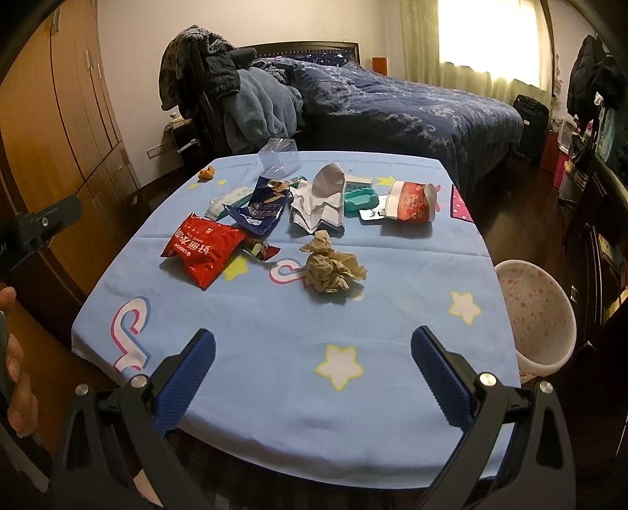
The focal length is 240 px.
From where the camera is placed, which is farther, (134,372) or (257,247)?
(257,247)

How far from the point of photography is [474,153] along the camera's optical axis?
717 mm

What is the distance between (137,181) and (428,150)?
232.1 cm

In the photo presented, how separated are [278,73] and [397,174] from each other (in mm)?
843

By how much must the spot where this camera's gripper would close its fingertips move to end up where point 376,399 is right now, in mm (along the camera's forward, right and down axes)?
(31, 47, 70)

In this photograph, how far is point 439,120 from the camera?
566 millimetres

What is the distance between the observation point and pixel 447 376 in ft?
0.238

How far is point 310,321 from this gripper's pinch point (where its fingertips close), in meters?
0.090

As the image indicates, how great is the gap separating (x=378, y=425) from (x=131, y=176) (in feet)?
6.568

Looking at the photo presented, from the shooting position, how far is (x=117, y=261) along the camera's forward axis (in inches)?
12.46

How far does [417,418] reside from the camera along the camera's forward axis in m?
0.144

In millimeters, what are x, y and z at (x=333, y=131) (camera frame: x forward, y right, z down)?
(840, 73, -504)

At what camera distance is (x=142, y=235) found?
1.177 feet

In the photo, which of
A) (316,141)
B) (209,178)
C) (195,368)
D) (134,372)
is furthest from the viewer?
(316,141)

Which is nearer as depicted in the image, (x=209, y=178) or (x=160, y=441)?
(x=160, y=441)

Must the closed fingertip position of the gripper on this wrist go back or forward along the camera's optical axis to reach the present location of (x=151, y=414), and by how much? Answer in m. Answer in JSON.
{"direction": "back", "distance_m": 0.079}

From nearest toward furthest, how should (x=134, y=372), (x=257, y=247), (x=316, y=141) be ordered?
(x=134, y=372) < (x=257, y=247) < (x=316, y=141)

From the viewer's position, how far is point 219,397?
17.0 centimetres

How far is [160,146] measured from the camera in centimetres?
167.6

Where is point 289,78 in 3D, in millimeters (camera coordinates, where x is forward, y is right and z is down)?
(839, -114, -809)

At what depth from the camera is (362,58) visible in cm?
231.6

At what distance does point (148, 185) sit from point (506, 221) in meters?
2.816

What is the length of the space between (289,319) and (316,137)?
3.043ft

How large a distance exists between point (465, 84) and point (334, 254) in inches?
133.62

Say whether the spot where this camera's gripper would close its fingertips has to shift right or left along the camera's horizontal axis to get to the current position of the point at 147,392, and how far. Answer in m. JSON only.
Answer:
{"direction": "left", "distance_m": 0.057}

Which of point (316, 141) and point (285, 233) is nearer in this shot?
point (285, 233)

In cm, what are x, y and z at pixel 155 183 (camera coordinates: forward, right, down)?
(182.8, -149.8, -72.8)
